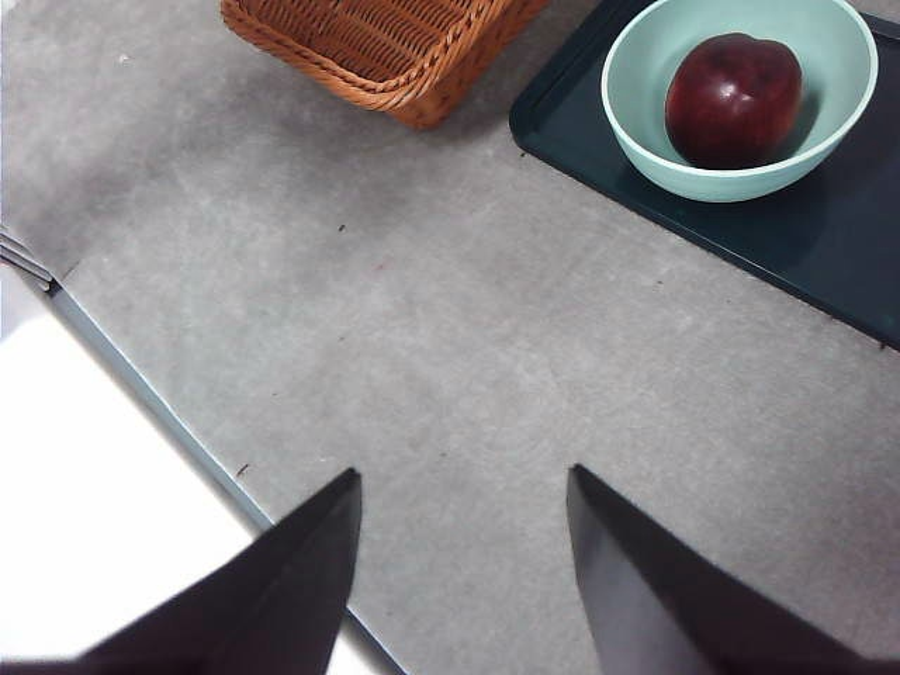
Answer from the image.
Give me the signed offset of the dark maroon plum from the camera along each of the axes x right, y down, z forward, in millimetres. (126, -110, 296)
